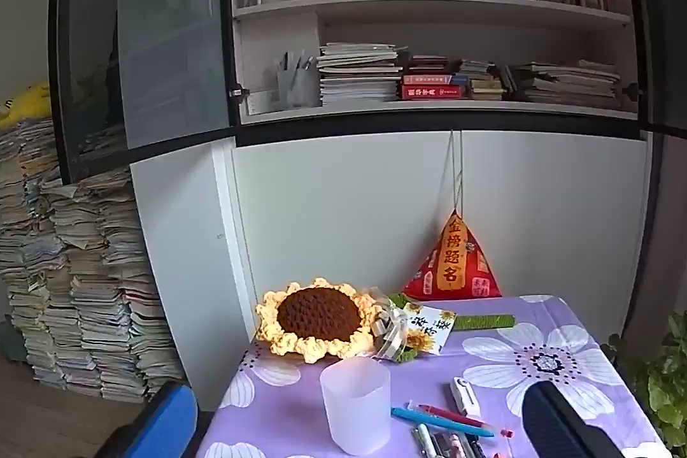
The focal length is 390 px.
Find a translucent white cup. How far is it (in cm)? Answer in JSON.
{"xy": [356, 384], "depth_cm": 44.3}
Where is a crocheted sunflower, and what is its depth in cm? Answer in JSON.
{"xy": [314, 320], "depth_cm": 58.9}
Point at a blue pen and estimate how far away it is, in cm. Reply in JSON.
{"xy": [410, 415], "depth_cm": 46.8}
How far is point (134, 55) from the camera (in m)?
0.682
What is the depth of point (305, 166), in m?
0.855
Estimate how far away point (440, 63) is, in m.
0.905
